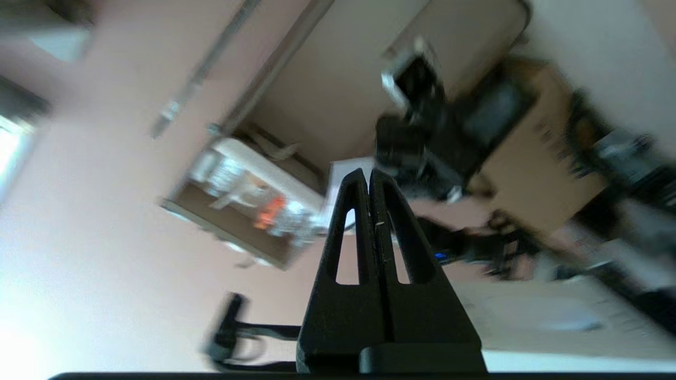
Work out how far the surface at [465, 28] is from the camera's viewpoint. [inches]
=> Approximately 33.4 inches.
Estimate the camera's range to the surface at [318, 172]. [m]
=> The depth is 1.400 metres.
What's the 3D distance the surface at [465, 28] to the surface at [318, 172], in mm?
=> Approximately 759 millimetres.
